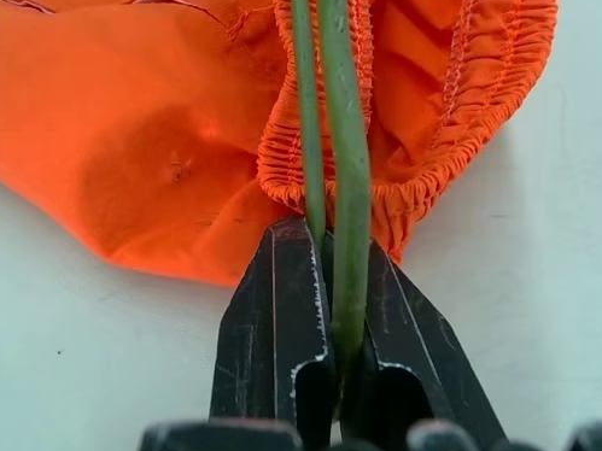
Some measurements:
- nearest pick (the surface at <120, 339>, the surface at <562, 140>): The surface at <120, 339>.
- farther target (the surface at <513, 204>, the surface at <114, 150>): The surface at <513, 204>.
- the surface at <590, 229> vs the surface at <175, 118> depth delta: 25 mm.
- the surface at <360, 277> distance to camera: 67 mm.
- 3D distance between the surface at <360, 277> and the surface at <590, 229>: 95 mm.
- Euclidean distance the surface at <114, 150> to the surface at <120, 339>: 44 mm.
